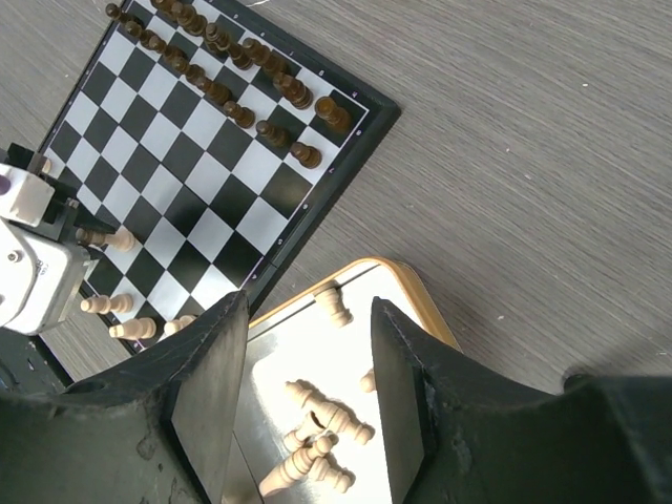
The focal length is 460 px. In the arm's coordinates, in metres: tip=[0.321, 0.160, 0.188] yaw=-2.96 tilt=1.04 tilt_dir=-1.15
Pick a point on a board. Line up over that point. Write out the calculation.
Board: pixel (222, 205)
Going straight down, the gripper lands at: (405, 305)
Offset right in the image ≈ -0.138 m
Offset up in the image ≈ 0.076 m
Image right, in the arm's axes = (cos(yaw), sin(yaw)) = (cos(-2.96), sin(-2.96)) = (-0.984, -0.181)
Image up, in the arm's axes = (-sin(yaw), cos(yaw)) = (0.181, -0.984)
Move = offset right × image right + offset up × image up = -0.138 × (-0.984, -0.181) + 0.076 × (0.181, -0.984) = (0.150, -0.050) m
Target = tip + move = (0.321, 0.160) + (0.150, -0.050) = (0.471, 0.110) m
Length of the move = √(0.150² + (-0.050)²) = 0.158 m
Already lined up (within 0.02 m)? 0.158 ≥ 0.02, so no
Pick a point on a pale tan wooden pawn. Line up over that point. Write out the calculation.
Pale tan wooden pawn: pixel (295, 466)
Going straight down, the gripper lands at: (405, 305)
Offset right in the image ≈ -0.074 m
Offset up in the image ≈ -0.111 m
Image right, in the arm's axes = (cos(yaw), sin(yaw)) = (cos(-2.96), sin(-2.96)) = (-0.984, -0.181)
Image up, in the arm's axes = (-sin(yaw), cos(yaw)) = (0.181, -0.984)
Move = offset right × image right + offset up × image up = -0.074 × (-0.984, -0.181) + (-0.111) × (0.181, -0.984) = (0.053, 0.123) m
Target = tip + move = (0.321, 0.160) + (0.053, 0.123) = (0.374, 0.283) m
Length of the move = √(0.053² + 0.123²) = 0.134 m
Already lined up (within 0.02 m)? 0.134 ≥ 0.02, so no
